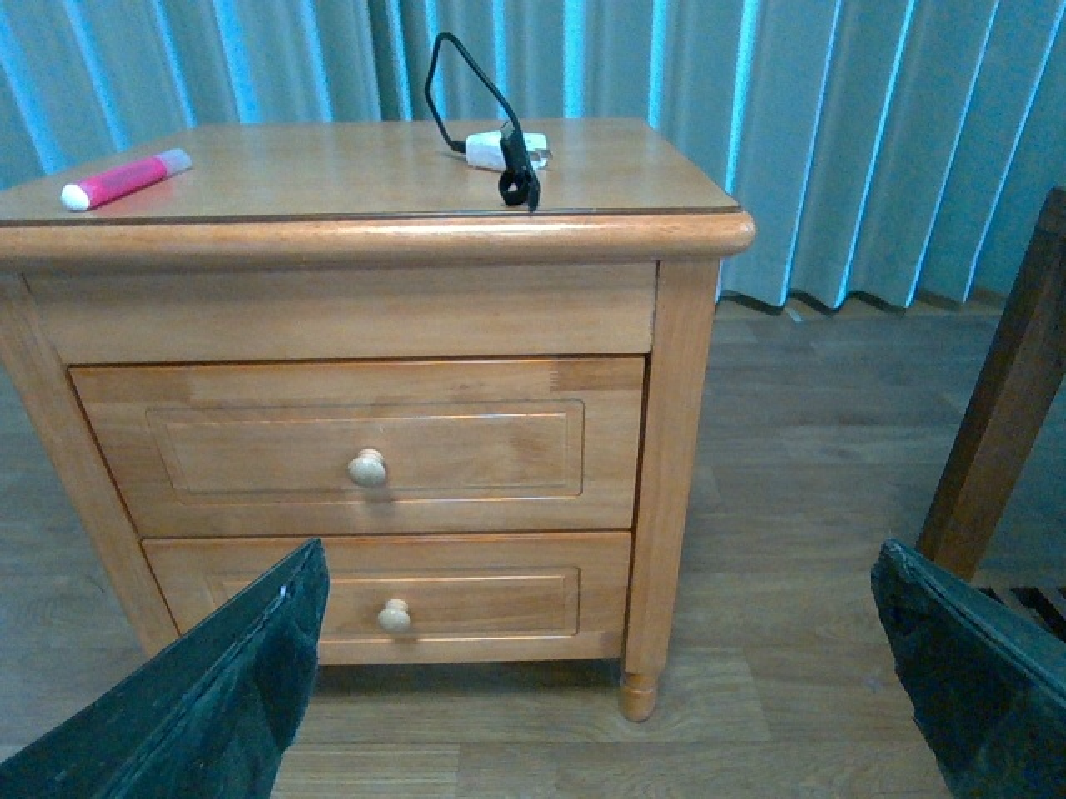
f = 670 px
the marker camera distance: 40.7cm.
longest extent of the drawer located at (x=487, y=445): 36.4cm.
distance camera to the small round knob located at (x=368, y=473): 44.0cm.
